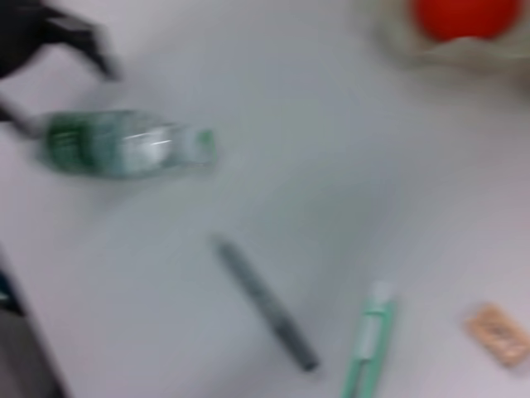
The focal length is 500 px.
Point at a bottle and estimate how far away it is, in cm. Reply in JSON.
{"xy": [120, 144], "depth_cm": 42.1}
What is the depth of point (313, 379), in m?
0.323
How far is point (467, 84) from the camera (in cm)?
39.8
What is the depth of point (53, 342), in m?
0.402
